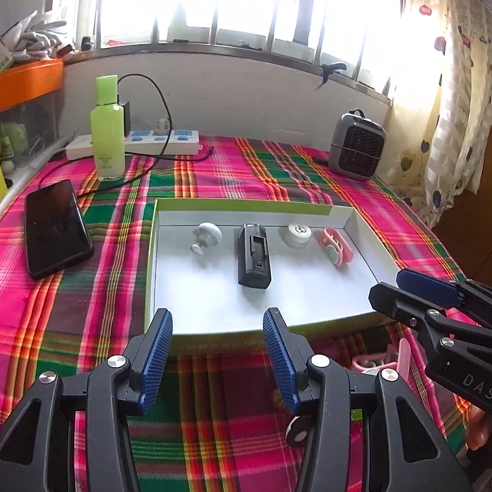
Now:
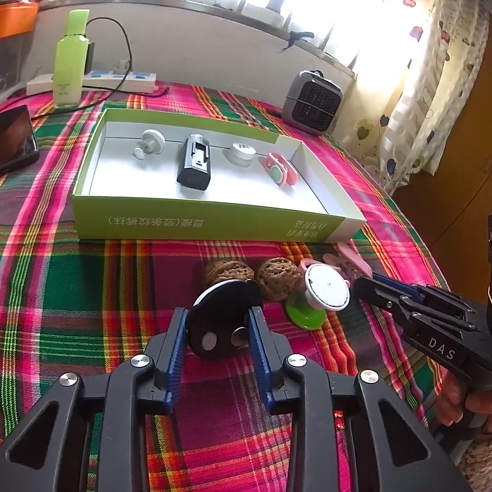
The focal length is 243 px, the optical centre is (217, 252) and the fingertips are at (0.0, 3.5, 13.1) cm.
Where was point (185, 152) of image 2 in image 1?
[243, 247]
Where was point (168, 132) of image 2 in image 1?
[222, 217]
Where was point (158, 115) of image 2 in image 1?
[210, 202]
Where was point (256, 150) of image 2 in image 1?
[311, 228]
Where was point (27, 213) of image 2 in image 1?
[94, 322]
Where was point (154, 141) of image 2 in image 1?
[210, 236]
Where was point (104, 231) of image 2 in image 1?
[177, 352]
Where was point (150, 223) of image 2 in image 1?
[220, 346]
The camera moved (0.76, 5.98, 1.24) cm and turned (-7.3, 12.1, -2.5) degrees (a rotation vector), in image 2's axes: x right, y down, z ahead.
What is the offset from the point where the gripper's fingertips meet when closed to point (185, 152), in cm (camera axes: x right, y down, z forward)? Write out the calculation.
Match in image 1: (243, 247)
Lens distortion: too large to triangulate
Depth ≈ 20.6 cm
Right of the camera ≈ -2.9 cm
Down from the camera ≈ -9.1 cm
Offset = (right, down, depth) - fingertips = (-2.9, -9.1, 20.6) - (0.0, 3.5, 13.1) = (-2.9, -12.6, 7.5) cm
Is that point where the fingertips would close? no
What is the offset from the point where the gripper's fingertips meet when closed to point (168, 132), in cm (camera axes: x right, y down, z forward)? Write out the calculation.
Match in image 1: (222, 217)
Lens distortion: too large to triangulate
Depth ≈ 23.5 cm
Right of the camera ≈ -5.3 cm
Down from the camera ≈ -13.0 cm
Offset = (right, down, depth) - fingertips = (-5.3, -13.0, 23.5) - (0.0, 3.5, 13.1) = (-5.3, -16.5, 10.4) cm
Is that point where the fingertips would close? no
